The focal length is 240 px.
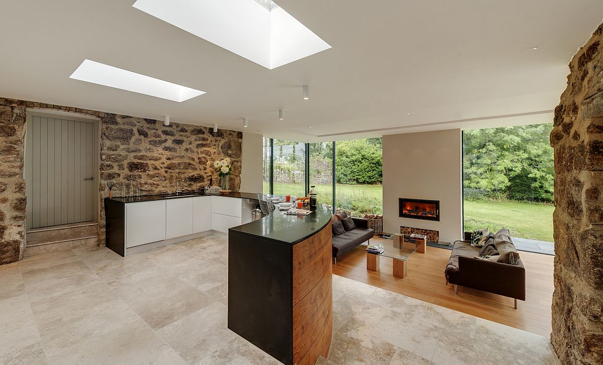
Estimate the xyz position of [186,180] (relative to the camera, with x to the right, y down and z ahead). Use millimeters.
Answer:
(-2519, -44, 5305)

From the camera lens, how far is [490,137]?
5734 millimetres

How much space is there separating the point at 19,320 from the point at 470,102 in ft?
18.6

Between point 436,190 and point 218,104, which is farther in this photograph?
point 436,190

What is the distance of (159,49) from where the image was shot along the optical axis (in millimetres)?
1943

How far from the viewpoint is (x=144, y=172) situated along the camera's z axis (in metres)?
4.70

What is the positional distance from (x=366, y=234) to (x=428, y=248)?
1491mm

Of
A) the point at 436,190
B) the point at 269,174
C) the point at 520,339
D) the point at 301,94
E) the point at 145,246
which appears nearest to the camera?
the point at 520,339

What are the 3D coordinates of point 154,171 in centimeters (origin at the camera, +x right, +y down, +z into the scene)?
(-292, -22, 481)

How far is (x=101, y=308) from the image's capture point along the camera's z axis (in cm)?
238

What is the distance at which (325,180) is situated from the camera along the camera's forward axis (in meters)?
8.42

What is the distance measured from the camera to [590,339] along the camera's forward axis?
4.69 ft

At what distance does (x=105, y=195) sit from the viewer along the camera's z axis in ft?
14.0

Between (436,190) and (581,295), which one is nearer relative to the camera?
(581,295)

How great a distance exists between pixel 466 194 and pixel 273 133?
5.06 meters

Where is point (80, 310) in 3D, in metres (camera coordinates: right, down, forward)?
(-2.13, 1.23, 2.34)

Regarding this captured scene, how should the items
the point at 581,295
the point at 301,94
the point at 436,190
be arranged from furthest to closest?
the point at 436,190, the point at 301,94, the point at 581,295

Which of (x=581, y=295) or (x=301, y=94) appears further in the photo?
(x=301, y=94)

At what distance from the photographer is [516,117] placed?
436 cm

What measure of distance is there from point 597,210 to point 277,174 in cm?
710

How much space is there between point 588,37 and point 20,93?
19.2 feet

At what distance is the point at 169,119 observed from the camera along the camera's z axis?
15.3ft

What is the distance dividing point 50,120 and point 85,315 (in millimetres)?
3720
